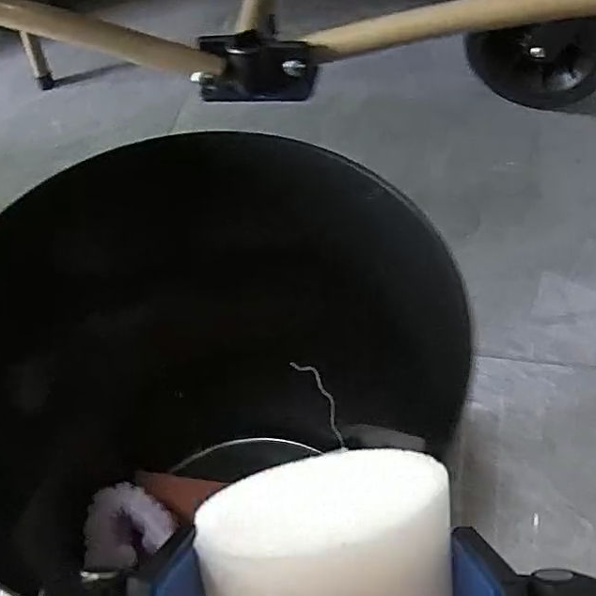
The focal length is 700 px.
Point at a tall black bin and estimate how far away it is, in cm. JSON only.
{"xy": [146, 312], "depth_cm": 37.6}
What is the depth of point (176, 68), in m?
0.265
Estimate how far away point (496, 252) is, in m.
0.620
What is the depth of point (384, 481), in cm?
13.0
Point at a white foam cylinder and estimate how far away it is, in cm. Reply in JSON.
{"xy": [328, 554], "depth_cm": 11.4}
